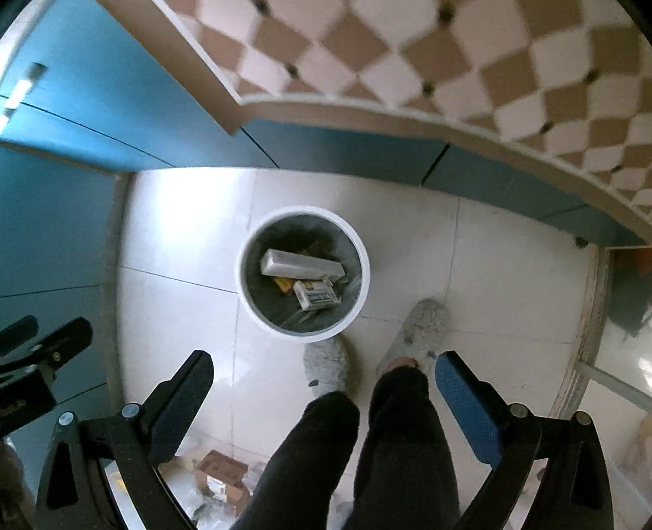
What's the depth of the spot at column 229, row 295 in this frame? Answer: I'd estimate 50.9 centimetres.
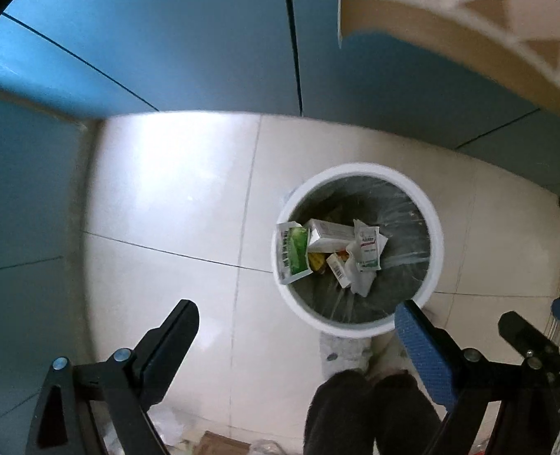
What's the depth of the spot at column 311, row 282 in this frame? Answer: I'd estimate 42.1 centimetres.
